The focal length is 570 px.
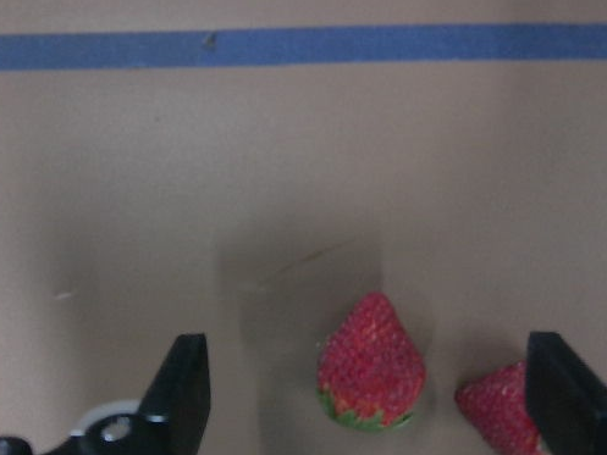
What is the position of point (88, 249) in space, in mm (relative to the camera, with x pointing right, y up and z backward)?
(-64, -7, -174)

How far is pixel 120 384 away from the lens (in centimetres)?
18.5

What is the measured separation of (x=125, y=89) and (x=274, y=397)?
0.341ft

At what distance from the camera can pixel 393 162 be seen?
163 millimetres

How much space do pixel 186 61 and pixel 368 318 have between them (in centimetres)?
8.8

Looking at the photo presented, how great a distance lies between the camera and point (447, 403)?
0.183 meters

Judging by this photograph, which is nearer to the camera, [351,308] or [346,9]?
[346,9]

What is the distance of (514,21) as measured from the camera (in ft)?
0.499

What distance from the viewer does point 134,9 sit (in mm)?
156

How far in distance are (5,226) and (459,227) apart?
13.5 cm

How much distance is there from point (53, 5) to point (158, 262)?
0.253 ft

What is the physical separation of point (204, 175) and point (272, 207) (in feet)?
0.072

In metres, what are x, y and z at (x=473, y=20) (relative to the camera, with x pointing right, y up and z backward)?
(0.046, 0.056, -0.152)

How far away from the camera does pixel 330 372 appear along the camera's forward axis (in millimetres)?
159

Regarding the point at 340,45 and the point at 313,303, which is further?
the point at 313,303

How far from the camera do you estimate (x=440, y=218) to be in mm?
167

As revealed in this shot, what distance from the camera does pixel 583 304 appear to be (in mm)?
172

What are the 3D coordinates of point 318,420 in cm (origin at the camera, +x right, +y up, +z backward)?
(0.5, -6.3, -18.6)

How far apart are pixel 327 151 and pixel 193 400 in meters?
0.076

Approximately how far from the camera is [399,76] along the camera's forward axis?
15.7 cm
